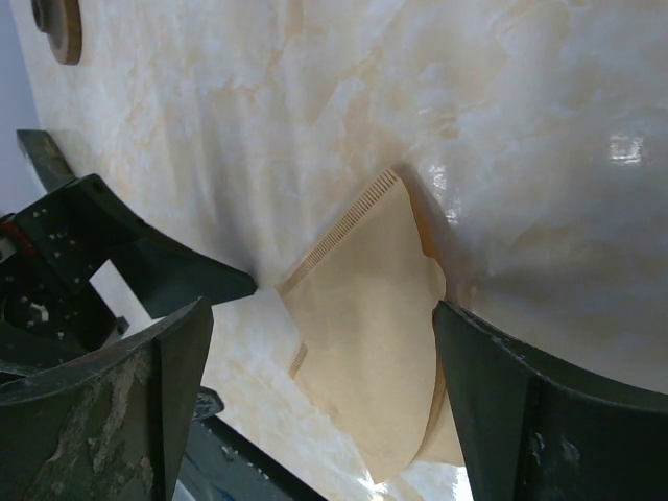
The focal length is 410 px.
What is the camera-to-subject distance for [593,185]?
11.4 centimetres

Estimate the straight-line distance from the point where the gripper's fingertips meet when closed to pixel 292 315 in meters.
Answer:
0.092

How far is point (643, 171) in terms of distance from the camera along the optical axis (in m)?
0.106

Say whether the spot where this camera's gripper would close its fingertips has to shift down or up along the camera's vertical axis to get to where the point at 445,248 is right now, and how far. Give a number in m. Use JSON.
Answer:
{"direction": "up", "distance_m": 0.022}

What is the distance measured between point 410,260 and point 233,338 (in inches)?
7.34

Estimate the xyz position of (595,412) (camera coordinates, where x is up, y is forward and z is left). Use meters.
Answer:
(-0.024, 0.061, -0.040)

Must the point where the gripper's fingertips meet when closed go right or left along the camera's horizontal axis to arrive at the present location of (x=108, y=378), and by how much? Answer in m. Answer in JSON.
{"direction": "left", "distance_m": 0.041}

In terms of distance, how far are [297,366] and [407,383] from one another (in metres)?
0.086

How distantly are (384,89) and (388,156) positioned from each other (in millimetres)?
26

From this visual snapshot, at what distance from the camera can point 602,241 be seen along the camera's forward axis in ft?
0.379

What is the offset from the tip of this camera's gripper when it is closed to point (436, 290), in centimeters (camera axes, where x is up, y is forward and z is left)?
(0.6, 1.1, -4.4)

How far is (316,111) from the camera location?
0.623ft

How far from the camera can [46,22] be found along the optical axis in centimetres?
42.1

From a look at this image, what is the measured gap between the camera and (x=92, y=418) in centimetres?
7.3

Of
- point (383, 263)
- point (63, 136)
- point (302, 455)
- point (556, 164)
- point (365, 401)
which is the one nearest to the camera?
point (556, 164)

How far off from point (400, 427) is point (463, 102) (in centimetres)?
14.1

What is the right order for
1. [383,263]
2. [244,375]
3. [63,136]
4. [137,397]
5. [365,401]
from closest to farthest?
[137,397]
[383,263]
[365,401]
[244,375]
[63,136]

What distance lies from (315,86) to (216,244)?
149 mm

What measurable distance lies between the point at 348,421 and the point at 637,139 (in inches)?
7.03

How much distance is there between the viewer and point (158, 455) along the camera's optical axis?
0.334 ft

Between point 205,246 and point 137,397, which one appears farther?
point 205,246

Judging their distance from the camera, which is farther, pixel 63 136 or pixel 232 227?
pixel 63 136

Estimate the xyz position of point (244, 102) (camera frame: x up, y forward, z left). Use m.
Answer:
(0.086, 0.231, 0.051)

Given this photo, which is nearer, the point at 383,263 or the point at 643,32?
the point at 643,32

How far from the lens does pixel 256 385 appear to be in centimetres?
29.6

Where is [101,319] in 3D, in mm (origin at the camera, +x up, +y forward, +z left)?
(-41, 251, 144)

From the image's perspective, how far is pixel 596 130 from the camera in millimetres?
111
